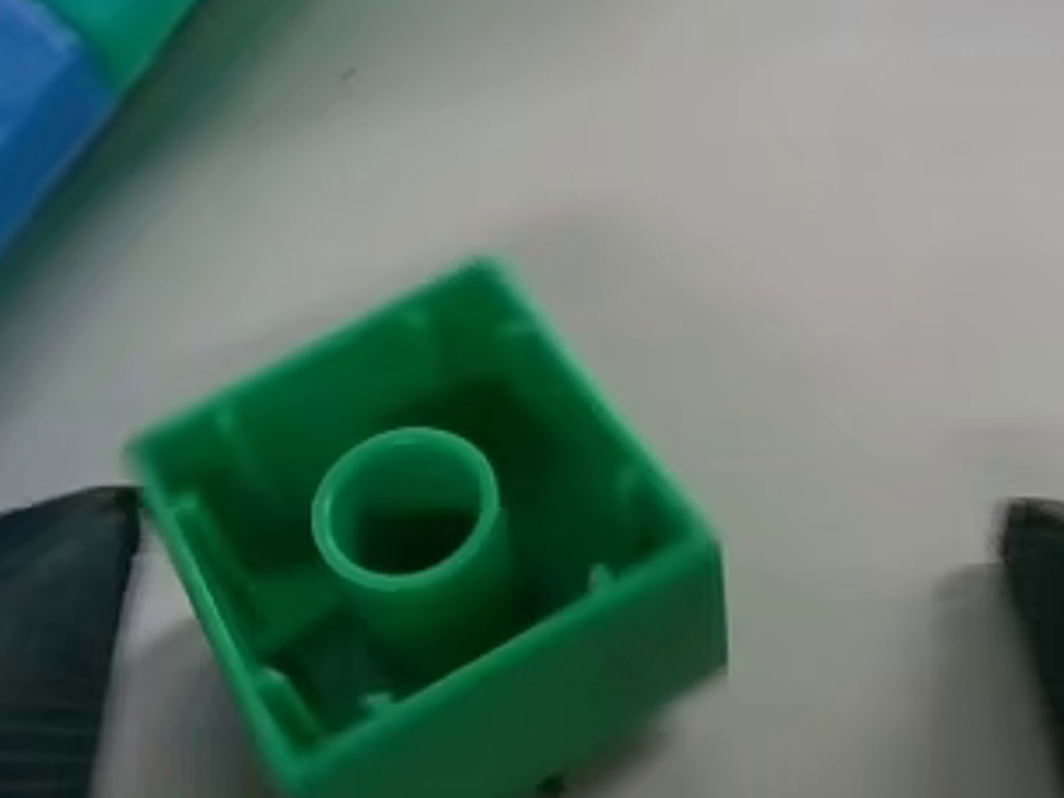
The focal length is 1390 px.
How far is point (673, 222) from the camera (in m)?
0.126
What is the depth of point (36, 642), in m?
0.080
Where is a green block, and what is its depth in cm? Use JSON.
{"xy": [453, 582], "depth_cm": 9.4}
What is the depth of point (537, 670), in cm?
8.9
